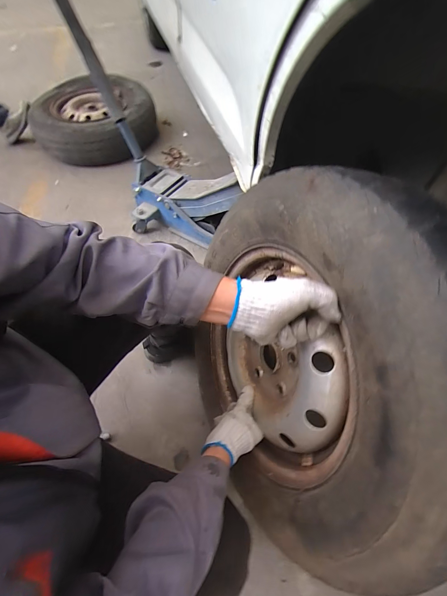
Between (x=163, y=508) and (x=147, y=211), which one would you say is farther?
(x=147, y=211)

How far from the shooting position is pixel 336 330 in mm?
360

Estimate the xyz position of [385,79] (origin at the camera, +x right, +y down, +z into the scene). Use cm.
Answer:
(30.5, -41.0, 51.9)

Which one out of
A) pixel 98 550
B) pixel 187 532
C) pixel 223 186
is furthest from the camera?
pixel 223 186

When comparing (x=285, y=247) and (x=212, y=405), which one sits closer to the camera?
(x=285, y=247)

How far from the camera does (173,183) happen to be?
105.7cm

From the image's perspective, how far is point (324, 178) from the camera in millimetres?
343

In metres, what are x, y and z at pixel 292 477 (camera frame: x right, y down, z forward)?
(0.103, 0.269, 0.414)

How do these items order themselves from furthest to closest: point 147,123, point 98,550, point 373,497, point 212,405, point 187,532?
point 147,123, point 212,405, point 98,550, point 187,532, point 373,497

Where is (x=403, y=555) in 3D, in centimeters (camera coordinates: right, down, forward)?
(16.6, 23.9, 25.5)

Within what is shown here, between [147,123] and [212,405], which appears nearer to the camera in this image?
[212,405]

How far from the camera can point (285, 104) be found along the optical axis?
1.356 feet

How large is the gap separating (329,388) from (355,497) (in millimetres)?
116

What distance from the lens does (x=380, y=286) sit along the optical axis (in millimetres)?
264

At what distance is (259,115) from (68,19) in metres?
0.739

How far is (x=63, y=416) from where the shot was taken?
31.5 centimetres

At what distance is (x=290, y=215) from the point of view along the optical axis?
369mm

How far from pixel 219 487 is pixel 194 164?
135.5 cm

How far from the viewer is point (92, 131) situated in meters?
1.234

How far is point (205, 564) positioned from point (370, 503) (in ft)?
0.664

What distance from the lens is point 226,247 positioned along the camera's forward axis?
542 mm

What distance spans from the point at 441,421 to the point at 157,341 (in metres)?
0.567

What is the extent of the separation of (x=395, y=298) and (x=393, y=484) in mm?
172
